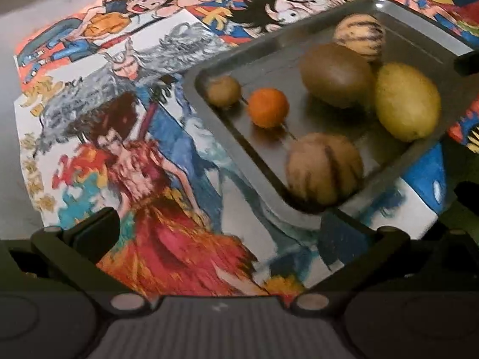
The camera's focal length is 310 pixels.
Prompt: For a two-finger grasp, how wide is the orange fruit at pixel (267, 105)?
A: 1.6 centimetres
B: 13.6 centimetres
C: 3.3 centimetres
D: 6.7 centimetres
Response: C: 3.3 centimetres

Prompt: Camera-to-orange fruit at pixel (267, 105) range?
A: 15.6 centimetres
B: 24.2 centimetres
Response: B: 24.2 centimetres

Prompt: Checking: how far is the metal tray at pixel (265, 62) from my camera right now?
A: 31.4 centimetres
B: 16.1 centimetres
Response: A: 31.4 centimetres

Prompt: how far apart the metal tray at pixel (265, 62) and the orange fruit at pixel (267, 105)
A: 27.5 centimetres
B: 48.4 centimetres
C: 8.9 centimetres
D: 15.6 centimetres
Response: C: 8.9 centimetres

